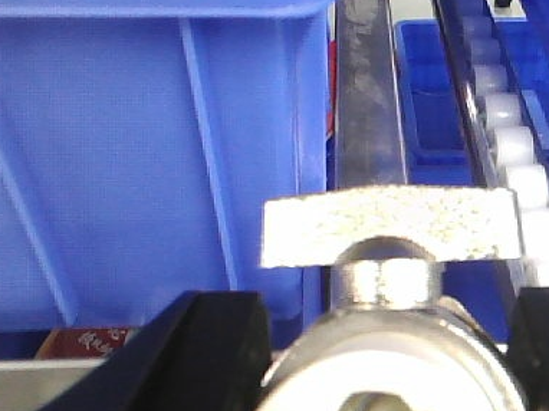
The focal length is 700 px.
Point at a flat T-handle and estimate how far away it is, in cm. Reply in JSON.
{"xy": [391, 226], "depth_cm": 10.3}
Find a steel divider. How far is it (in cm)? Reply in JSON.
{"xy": [367, 78], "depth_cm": 40.5}
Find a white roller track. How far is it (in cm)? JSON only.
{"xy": [509, 142], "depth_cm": 40.7}
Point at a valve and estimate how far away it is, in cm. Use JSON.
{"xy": [387, 408], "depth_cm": 9.3}
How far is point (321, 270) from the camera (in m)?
0.315
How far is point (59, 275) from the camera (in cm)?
26.8
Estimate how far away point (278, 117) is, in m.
0.228
